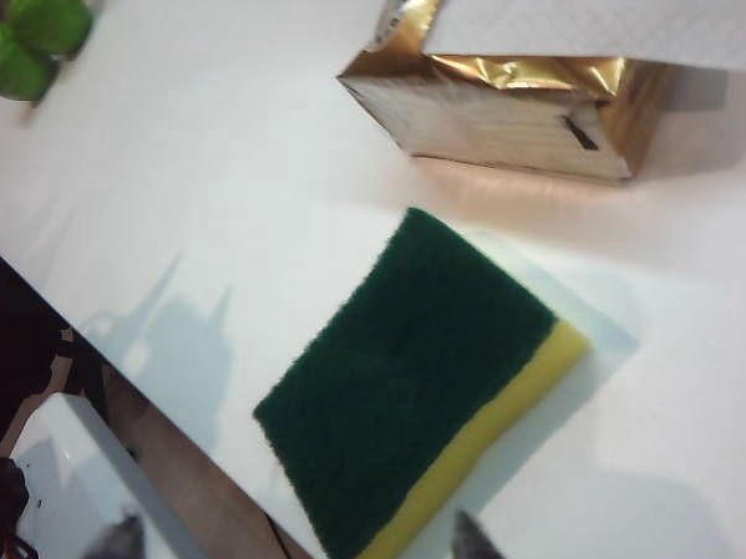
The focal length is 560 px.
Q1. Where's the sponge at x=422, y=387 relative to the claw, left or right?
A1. Right

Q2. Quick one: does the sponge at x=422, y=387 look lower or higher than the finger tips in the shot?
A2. Higher

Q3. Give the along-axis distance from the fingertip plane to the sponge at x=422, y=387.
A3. Approximately 7.3 cm

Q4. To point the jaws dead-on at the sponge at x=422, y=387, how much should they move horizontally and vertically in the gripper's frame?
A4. 2.8 cm to the right, 3.3 cm down

